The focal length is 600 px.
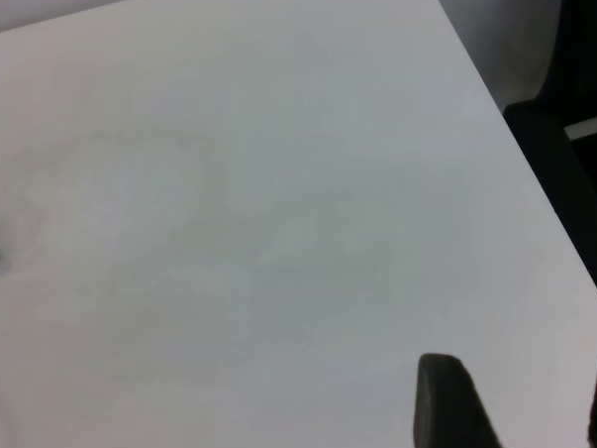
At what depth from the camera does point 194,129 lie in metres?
0.602

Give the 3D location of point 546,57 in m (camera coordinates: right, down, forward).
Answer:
(0.378, -0.254, 0.939)

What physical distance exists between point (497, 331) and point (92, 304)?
336 mm

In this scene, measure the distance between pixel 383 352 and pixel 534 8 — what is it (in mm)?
603

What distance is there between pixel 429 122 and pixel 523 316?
0.679 ft

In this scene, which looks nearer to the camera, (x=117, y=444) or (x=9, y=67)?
(x=117, y=444)

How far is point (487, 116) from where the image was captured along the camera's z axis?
1.930ft

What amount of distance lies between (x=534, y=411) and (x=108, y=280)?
1.183ft

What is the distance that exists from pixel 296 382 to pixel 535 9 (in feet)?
2.153

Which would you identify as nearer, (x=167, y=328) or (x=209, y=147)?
(x=167, y=328)

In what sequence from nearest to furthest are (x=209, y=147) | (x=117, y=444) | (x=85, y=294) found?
(x=117, y=444), (x=85, y=294), (x=209, y=147)

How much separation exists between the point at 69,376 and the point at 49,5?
0.437 meters

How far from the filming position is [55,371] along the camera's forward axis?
0.488 m

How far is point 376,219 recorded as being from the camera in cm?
54.0

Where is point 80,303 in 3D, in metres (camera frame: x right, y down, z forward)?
(-0.187, 0.069, 0.517)

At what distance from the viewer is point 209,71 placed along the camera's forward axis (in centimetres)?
63.9

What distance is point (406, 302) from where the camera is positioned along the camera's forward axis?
500 mm

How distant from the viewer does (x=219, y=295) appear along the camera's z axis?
513 mm

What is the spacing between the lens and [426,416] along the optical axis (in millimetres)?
107

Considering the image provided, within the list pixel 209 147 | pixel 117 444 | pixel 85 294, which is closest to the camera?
pixel 117 444

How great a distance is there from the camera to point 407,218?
1.768 ft

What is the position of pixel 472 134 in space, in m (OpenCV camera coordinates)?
(0.165, -0.085, 0.579)
